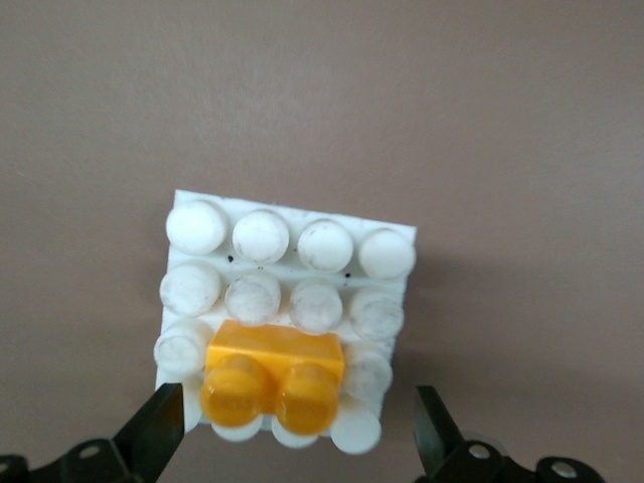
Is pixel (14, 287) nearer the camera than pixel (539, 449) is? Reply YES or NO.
YES
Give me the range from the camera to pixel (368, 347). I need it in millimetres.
208 millimetres
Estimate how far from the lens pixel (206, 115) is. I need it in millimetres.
198 millimetres
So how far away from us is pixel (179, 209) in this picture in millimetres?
185 millimetres
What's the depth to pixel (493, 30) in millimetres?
201 millimetres
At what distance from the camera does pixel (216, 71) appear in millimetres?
196 millimetres
